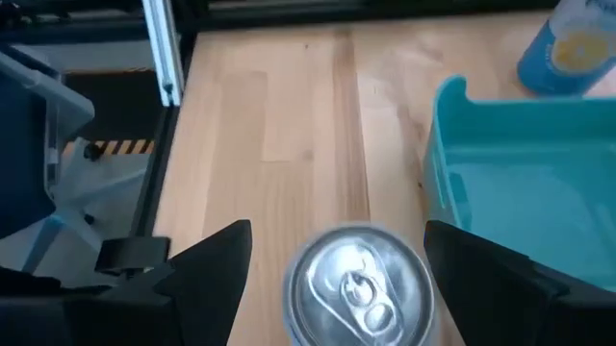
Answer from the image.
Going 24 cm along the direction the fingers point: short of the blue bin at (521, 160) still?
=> No.
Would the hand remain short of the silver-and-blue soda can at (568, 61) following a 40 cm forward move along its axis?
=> No.
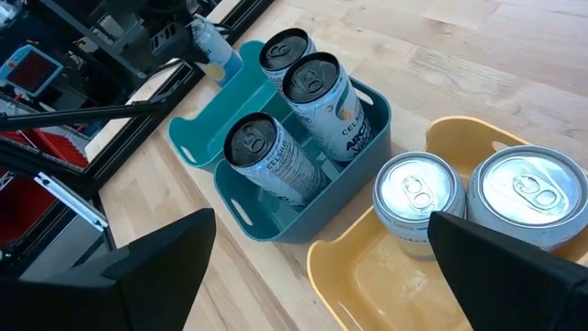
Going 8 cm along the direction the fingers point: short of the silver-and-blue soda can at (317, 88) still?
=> Yes.
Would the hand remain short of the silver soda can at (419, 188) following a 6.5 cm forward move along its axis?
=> Yes.
